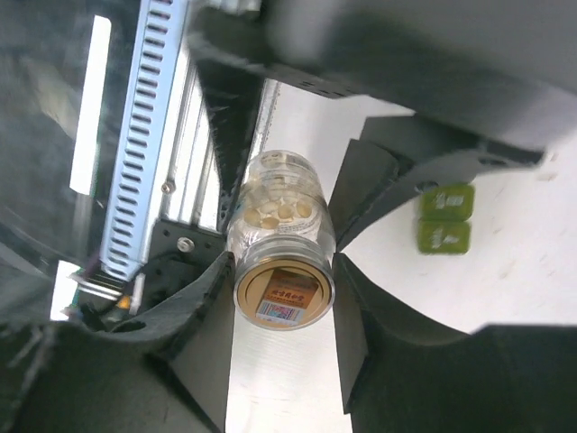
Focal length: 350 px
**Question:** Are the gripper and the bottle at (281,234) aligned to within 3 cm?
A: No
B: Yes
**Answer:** B: Yes

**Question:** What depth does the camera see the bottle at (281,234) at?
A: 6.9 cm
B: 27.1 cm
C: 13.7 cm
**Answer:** C: 13.7 cm

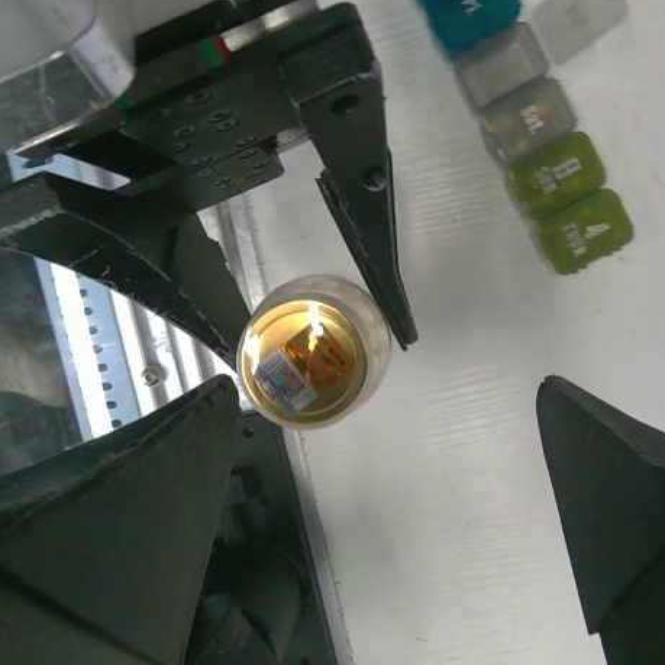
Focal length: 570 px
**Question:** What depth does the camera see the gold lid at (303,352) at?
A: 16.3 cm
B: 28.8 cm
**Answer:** A: 16.3 cm

